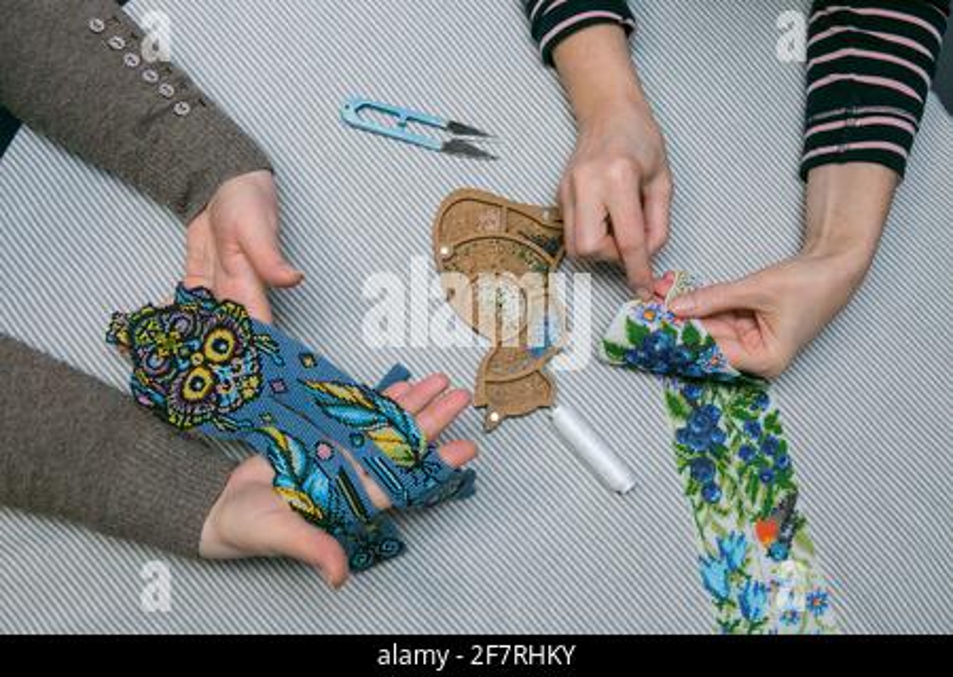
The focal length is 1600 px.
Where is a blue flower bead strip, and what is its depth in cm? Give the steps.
Position in the image: (286, 417)
Opposite edges: (117, 316), (426, 506)
Size in pixels = √((426 - 117)² + (506 - 316)²) = 363 px
True size ≈ 22.5 cm
Distance = focal length · true size / size in pixels = 1600 · 22.5 / 363 = 99.2 cm
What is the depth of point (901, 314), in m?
1.10
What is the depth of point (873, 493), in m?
1.05
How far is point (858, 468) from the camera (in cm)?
105.3
